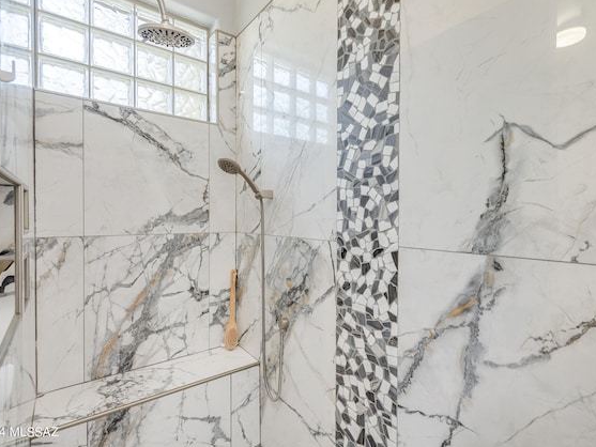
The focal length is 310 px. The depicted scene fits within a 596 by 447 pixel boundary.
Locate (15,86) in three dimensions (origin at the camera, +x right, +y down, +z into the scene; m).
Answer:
(-0.89, -0.44, 1.01)

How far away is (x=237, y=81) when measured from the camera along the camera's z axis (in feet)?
6.40

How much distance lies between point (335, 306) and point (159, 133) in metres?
1.33

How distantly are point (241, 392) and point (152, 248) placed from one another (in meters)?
0.91

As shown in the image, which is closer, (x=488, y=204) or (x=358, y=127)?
(x=488, y=204)

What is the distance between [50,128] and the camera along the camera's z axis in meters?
1.47

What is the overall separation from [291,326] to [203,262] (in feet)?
2.38

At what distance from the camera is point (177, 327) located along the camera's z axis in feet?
5.91

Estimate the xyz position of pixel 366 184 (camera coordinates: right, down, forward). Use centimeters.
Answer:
(24, -14, 107)

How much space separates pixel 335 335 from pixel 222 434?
2.95 feet

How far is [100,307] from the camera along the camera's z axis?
62.6 inches

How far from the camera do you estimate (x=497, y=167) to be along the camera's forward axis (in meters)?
0.73

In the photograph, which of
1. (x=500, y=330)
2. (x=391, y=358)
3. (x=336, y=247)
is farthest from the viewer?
(x=336, y=247)

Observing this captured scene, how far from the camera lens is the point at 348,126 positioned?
3.74 ft

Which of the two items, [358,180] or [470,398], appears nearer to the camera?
[470,398]

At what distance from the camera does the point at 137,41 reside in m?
1.78

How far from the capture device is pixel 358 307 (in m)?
1.10

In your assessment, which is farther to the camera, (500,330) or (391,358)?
(391,358)

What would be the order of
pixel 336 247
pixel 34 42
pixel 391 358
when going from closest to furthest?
pixel 391 358, pixel 336 247, pixel 34 42

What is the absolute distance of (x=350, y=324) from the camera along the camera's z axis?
114cm

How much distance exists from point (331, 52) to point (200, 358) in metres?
1.71

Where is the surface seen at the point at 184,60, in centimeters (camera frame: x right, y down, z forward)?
(-69, -99, 191)

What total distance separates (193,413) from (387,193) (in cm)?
138
